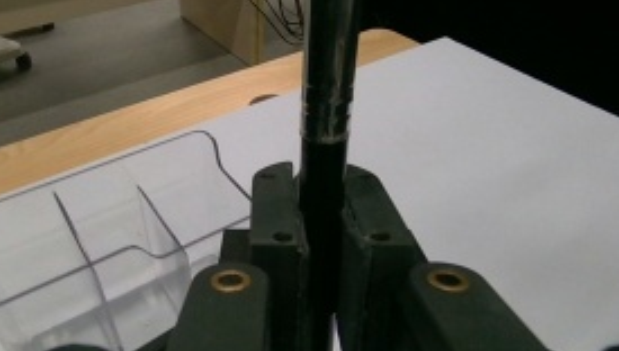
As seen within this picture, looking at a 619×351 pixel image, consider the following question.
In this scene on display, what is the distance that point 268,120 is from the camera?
0.454 metres

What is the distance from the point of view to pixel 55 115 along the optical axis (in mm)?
1482

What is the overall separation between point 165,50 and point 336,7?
192.7cm

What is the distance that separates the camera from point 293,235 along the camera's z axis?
0.081 m

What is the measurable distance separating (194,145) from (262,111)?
0.209m

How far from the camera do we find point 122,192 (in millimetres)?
249

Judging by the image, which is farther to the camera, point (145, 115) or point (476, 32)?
point (476, 32)

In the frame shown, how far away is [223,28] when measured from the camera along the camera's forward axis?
1.858 meters

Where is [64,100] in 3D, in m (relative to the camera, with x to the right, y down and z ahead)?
(-0.821, -0.253, 1.552)

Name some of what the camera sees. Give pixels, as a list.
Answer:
- silver band (325,131)

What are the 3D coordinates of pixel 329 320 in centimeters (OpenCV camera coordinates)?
(0.4, 2.9, 9.7)

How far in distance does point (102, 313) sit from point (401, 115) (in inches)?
13.52

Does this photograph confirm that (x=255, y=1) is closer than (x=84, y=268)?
No

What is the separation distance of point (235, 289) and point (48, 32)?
221.8cm

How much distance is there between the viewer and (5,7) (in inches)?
46.42

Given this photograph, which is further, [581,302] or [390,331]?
[581,302]

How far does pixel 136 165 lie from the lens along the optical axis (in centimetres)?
24.8

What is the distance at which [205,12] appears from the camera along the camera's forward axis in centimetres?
191.9
